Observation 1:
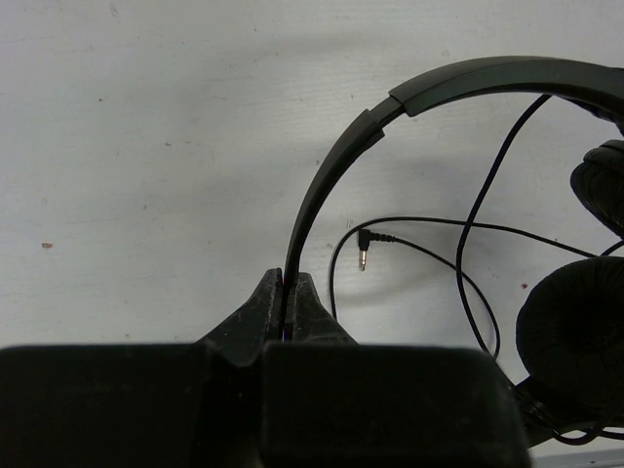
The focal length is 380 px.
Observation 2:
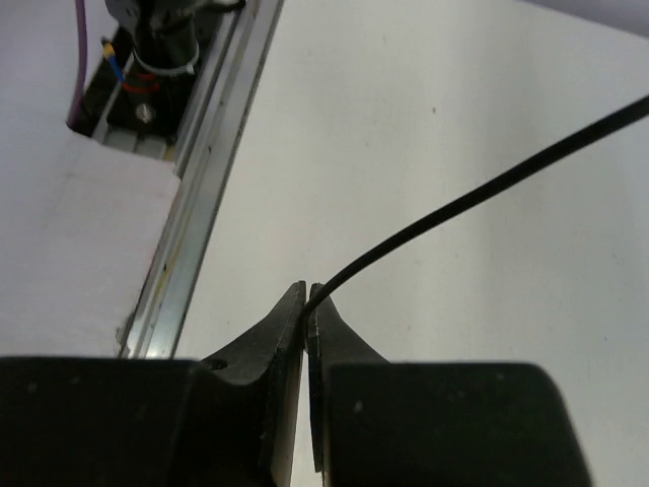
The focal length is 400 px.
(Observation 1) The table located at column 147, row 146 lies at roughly two hundred thirty-nine millimetres from the camera.
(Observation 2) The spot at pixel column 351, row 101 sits four hundred fifty-eight millimetres from the camera.
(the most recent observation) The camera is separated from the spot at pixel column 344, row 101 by four hundred fifty-six millimetres.
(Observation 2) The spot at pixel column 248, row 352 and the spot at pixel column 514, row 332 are three hundred seventy-two millimetres apart.
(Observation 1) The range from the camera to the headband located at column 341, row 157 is one hundred eight millimetres.
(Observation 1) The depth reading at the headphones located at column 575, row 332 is one hundred fifty-seven millimetres.
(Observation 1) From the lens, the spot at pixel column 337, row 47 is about two hundred thirty millimetres away.
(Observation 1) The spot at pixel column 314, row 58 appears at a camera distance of two hundred thirty-one millimetres.
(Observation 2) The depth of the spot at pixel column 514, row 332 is three hundred eighty-nine millimetres.
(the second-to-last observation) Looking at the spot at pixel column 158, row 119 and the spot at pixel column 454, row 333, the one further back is the spot at pixel column 454, row 333.
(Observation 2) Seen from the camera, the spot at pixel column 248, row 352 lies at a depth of eighty-three millimetres.
